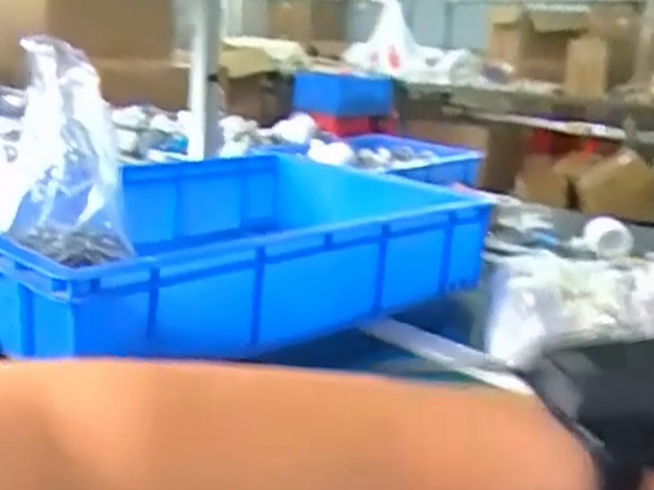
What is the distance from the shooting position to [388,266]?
2.948 ft

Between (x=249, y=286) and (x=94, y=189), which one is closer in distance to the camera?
(x=249, y=286)

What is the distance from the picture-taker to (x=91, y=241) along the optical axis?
34.85 inches

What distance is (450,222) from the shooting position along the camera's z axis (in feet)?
3.154

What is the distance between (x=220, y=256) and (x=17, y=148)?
0.326 m

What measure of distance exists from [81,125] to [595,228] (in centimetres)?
75.4

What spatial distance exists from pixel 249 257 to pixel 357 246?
0.137 meters

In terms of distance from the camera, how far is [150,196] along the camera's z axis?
49.27 inches

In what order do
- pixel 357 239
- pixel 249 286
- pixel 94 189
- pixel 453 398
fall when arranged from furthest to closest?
pixel 94 189, pixel 357 239, pixel 249 286, pixel 453 398

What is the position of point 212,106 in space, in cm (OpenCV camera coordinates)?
(-25.3, -30.7, 180.1)

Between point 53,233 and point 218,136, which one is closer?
point 53,233

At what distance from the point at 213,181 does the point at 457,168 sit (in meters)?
0.559

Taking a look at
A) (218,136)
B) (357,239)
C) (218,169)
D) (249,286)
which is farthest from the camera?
(218,136)

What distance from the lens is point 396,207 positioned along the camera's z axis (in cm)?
94.5

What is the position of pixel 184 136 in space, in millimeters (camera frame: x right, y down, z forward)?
(-335, -256, 1916)

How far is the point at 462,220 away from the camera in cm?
96.9

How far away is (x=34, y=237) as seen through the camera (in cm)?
90.6

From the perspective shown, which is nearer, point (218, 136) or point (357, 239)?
point (357, 239)

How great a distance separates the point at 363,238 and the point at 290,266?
9.9 centimetres

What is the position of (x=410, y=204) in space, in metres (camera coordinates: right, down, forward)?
(0.098, -0.047, 0.964)

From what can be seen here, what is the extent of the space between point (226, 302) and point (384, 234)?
0.704 feet

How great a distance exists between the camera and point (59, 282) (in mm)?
628

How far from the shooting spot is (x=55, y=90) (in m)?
0.863
